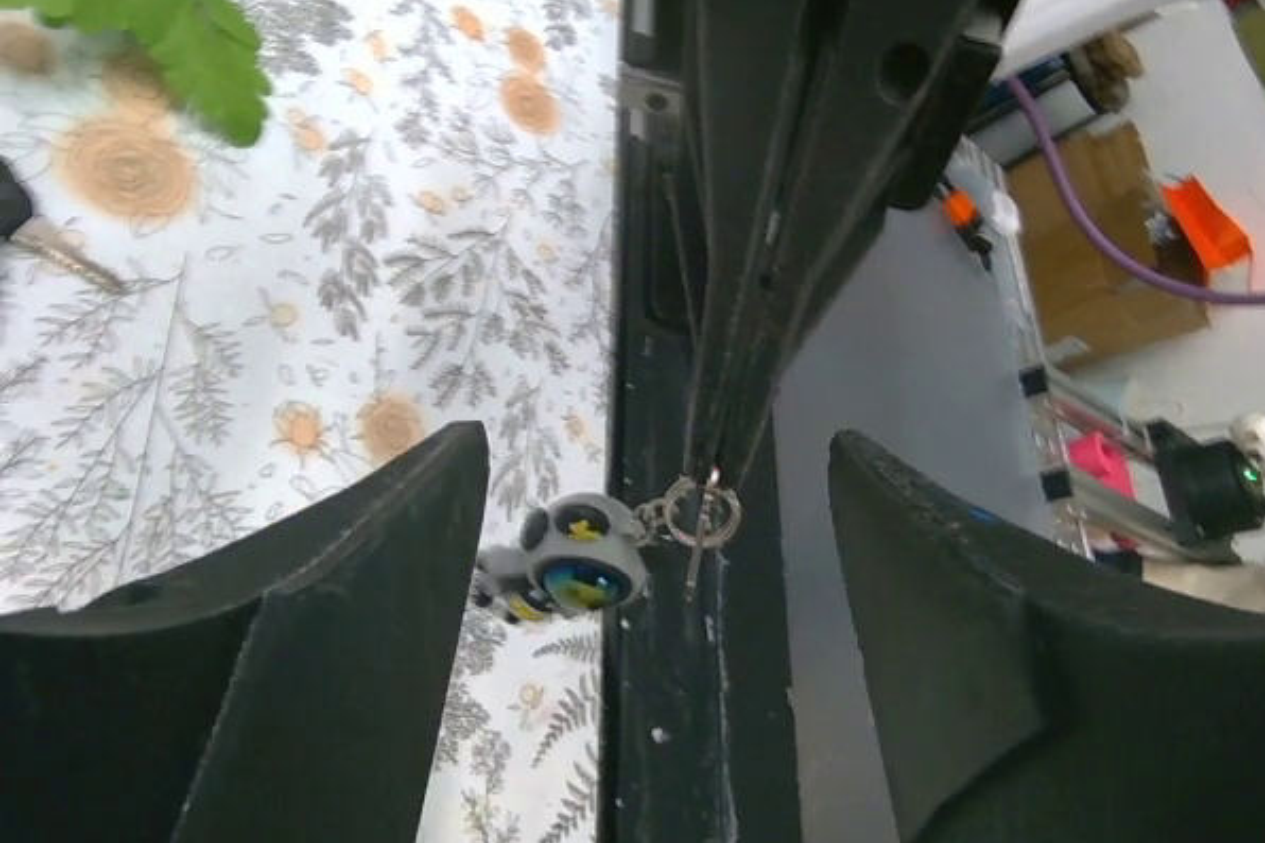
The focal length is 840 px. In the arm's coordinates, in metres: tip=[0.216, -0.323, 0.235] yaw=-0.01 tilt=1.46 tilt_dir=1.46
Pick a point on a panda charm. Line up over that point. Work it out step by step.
Panda charm: pixel (574, 563)
Spot straight below the gripper: (258, 635)
Gap right in the image ≈ 0.011 m
Gap up in the image ≈ -0.011 m, after correcting for the viewing angle (in raw pixels, the point is above the landing spot)
Image right, in the arm's axes = (cos(yaw), sin(yaw)) = (cos(-0.01), sin(-0.01)) = (1.000, -0.010)
Image up, in the arm's axes = (-sin(yaw), cos(yaw)) = (0.010, 1.000)
Move = gap right × image right + gap up × image up = 0.011 × (1.000, -0.010) + (-0.011) × (0.010, 1.000) = (0.011, -0.011) m
Goal = tip + move = (0.216, -0.323) + (0.011, -0.011) = (0.227, -0.334) m
Length of the move = √(0.011² + (-0.011)²) = 0.016 m
Lined up to begin with (within 0.02 m)? 0.016 < 0.02, so yes
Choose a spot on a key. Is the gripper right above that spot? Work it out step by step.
Key: pixel (30, 238)
Spot straight below the gripper: (258, 635)
Gap right in the image ≈ -0.108 m
Gap up in the image ≈ 0.115 m
Image right, in the arm's axes = (cos(yaw), sin(yaw)) = (cos(-0.01), sin(-0.01)) = (1.000, -0.010)
Image up, in the arm's axes = (-sin(yaw), cos(yaw)) = (0.010, 1.000)
Move = gap right × image right + gap up × image up = -0.108 × (1.000, -0.010) + 0.115 × (0.010, 1.000) = (-0.107, 0.116) m
Goal = tip + move = (0.216, -0.323) + (-0.107, 0.116) = (0.109, -0.207) m
Length of the move = √((-0.107)² + 0.116²) = 0.158 m
Lined up (within 0.02 m)? 0.158 ≥ 0.02, so no
